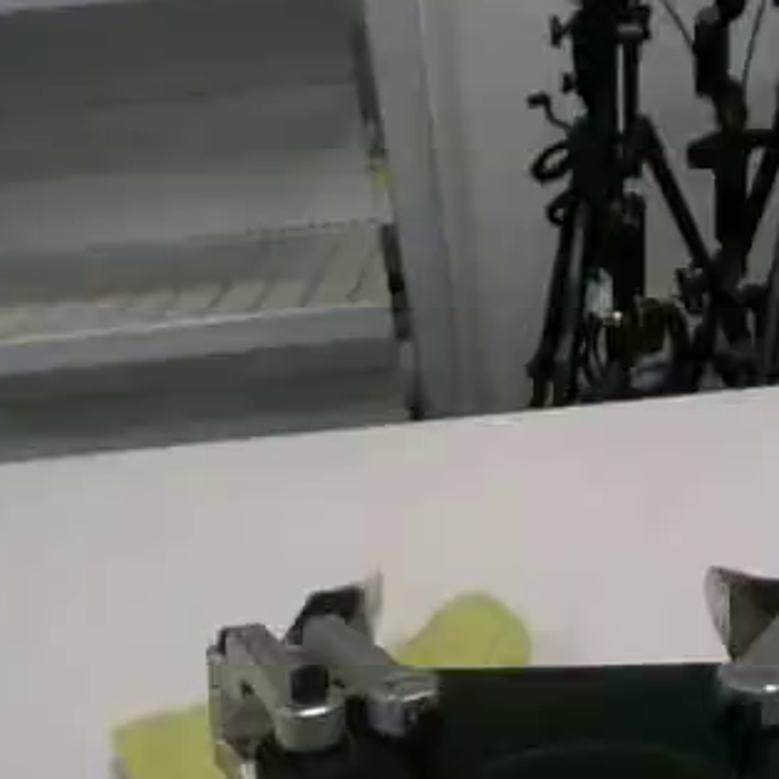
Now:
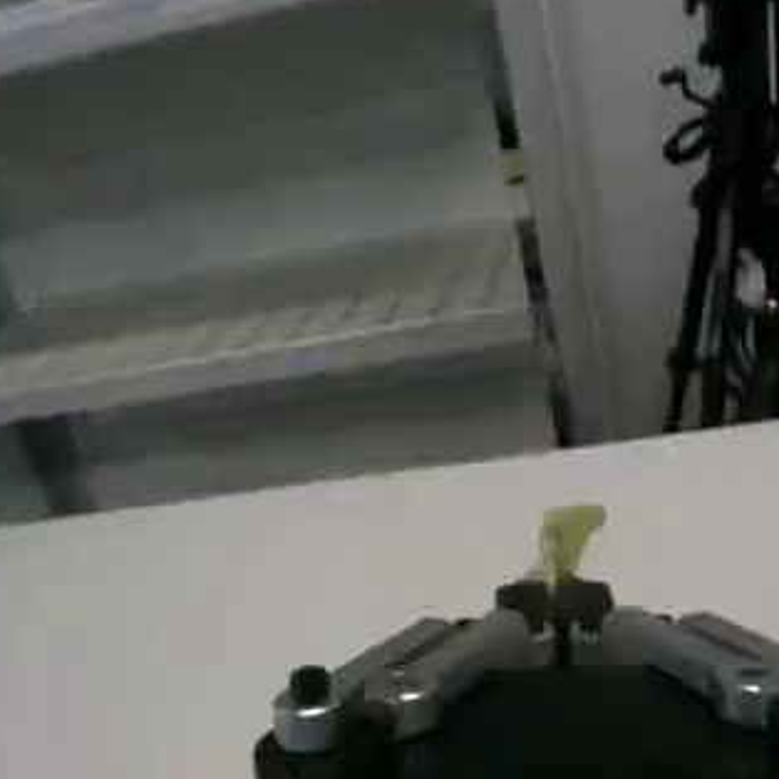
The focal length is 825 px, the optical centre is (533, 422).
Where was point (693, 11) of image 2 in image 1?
[558, 42]
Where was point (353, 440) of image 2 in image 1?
[214, 429]
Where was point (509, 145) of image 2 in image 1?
[376, 153]
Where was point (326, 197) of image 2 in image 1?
[198, 185]
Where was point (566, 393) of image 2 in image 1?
[424, 394]
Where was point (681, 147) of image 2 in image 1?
[546, 167]
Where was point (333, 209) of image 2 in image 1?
[205, 198]
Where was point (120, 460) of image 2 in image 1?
out of view
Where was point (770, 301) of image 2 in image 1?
[615, 313]
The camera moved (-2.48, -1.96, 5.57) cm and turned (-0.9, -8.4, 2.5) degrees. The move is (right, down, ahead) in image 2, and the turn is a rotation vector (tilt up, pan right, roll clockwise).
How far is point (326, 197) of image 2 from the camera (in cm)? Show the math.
Match in image 1: (198, 185)
Lens distortion: small
With the camera's turn undone = (198, 185) rotated by (0.9, 8.4, -2.5) degrees = (321, 194)
Shift in x = 321 - 326 = -5 px, too small to triangulate
Depth by eye ~ 120.9 cm
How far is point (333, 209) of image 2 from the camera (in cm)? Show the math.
Match in image 1: (205, 198)
Lens distortion: small
With the camera's turn undone = (205, 198) rotated by (0.9, 8.4, -2.5) degrees = (328, 206)
Shift in x = 328 - 333 = -5 px, too small to triangulate
Depth by eye ~ 121.6 cm
